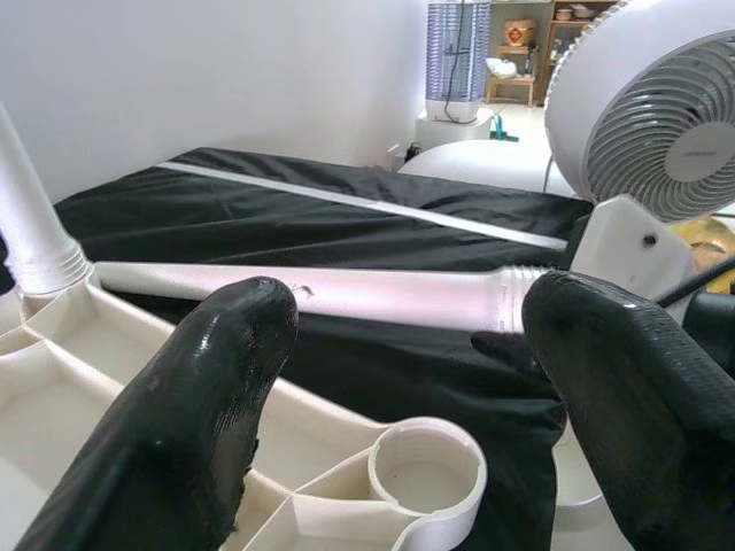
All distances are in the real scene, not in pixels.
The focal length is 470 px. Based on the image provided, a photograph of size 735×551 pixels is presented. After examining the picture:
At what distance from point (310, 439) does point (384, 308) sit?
0.101 meters

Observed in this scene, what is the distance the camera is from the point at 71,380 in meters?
0.278

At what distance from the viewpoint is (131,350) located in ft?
1.007

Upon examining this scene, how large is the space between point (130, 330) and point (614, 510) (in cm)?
31.9

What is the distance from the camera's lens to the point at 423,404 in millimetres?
279

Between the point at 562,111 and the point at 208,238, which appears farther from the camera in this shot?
the point at 562,111

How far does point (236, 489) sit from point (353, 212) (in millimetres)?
472

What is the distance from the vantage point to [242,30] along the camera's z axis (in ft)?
2.568

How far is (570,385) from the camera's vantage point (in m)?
0.084

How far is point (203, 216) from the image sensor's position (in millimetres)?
521

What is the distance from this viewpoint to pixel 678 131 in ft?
1.796

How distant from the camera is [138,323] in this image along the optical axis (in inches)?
12.39

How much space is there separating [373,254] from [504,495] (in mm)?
270

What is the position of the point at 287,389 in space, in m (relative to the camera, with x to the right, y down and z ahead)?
(-0.047, 0.064, 0.261)

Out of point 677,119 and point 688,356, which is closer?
point 688,356

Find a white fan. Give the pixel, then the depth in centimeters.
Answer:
(659, 103), 52.9 centimeters

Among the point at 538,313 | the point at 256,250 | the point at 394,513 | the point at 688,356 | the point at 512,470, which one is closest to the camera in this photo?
the point at 688,356

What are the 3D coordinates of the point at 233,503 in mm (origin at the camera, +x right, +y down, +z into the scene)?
(-21, 34, 70)

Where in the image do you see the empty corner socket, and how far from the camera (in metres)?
(427, 473), 0.222 metres
